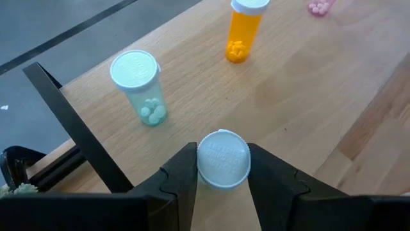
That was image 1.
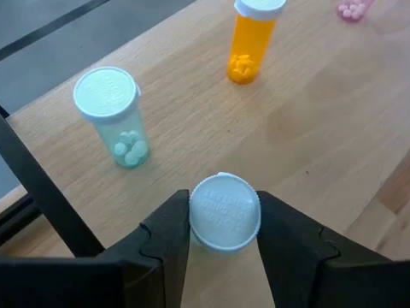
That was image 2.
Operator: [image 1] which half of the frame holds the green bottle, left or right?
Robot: left
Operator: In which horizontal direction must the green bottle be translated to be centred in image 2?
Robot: right
